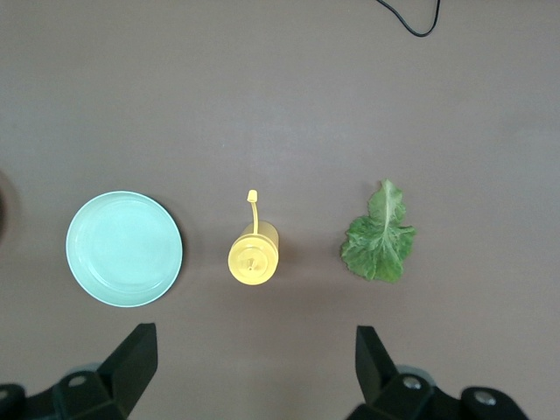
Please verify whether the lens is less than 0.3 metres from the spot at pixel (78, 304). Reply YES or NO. NO.
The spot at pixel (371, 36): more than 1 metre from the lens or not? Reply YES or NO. NO.
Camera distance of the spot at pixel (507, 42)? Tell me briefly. 0.548 metres or so.
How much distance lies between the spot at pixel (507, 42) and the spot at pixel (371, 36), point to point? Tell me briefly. Looks like 0.223 metres.
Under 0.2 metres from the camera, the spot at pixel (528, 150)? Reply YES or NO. NO.
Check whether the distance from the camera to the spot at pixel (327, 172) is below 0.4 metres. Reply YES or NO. NO.
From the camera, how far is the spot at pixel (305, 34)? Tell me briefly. About 0.555 metres.
